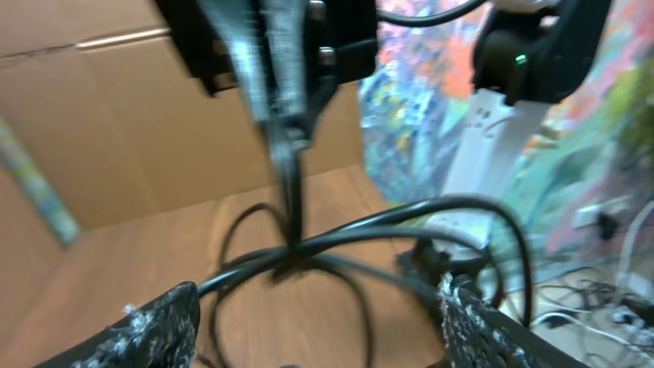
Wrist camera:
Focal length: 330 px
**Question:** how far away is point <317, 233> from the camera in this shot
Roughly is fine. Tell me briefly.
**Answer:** The distance from the camera to point <317, 233> is 74 cm.

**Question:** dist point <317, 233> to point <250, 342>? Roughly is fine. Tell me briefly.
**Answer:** The Euclidean distance from point <317, 233> to point <250, 342> measures 27 cm.

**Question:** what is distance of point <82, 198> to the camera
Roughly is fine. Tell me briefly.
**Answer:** Point <82, 198> lies at roughly 84 cm from the camera.

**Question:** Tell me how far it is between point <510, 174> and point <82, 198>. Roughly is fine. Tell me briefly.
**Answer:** The segment joining point <510, 174> and point <82, 198> has a length of 96 cm.

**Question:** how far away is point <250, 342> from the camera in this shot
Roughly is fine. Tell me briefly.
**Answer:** Point <250, 342> lies at roughly 53 cm from the camera.

